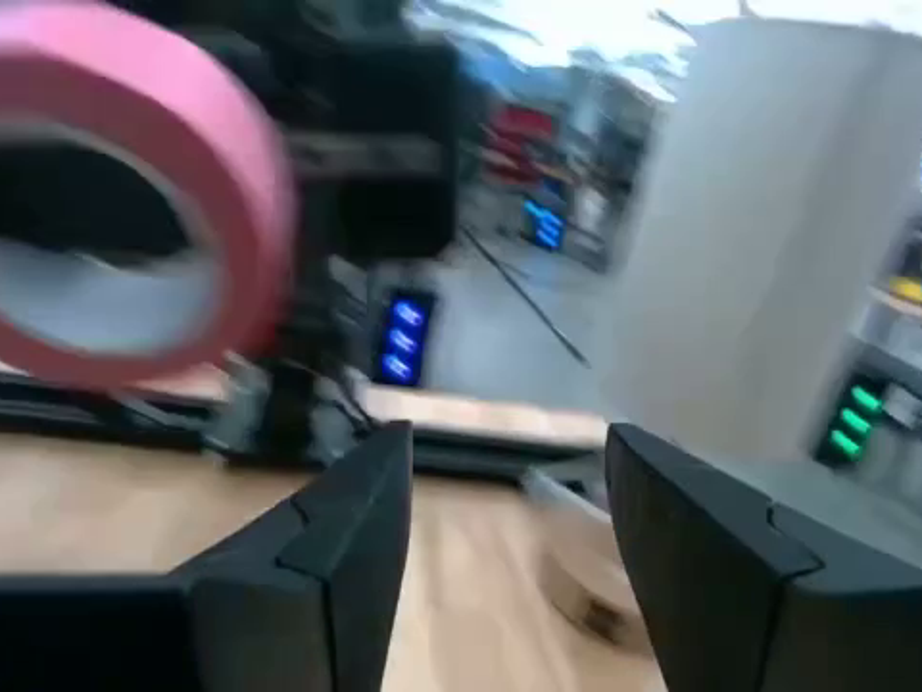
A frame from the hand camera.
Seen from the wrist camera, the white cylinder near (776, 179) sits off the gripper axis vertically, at 2.2 cm up.
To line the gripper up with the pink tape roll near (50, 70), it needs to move 6.7 cm left.
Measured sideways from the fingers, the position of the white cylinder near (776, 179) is 16.0 cm right.
